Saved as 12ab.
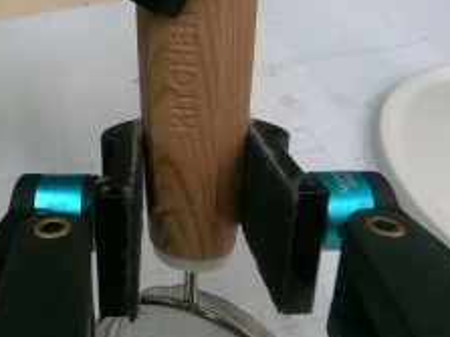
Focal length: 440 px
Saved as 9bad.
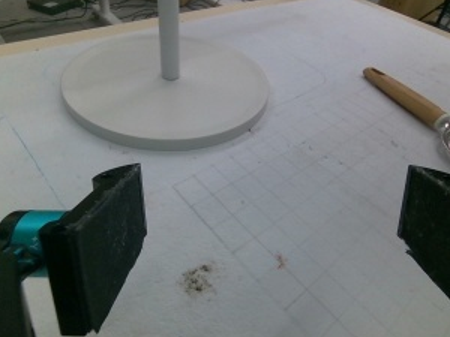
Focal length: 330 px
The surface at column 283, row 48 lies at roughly 17.6 in from the camera.
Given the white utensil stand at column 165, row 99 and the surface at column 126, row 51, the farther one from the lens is the surface at column 126, row 51.
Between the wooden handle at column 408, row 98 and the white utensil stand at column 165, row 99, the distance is 10.5 in.
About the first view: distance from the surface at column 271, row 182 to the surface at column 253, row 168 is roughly 0.4 in
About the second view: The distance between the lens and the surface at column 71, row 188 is 9.5 in.
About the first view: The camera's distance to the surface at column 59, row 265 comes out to 2.3 in.
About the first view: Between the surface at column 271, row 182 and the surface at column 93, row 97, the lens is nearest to the surface at column 271, row 182.
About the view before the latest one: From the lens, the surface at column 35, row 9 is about 15.1 in away.
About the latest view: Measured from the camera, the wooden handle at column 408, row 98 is 14.0 in away.
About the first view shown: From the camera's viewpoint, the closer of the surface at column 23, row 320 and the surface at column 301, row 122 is the surface at column 23, row 320.
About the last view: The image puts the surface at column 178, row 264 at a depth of 8.1 in.
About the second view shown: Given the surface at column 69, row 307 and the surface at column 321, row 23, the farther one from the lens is the surface at column 321, row 23.
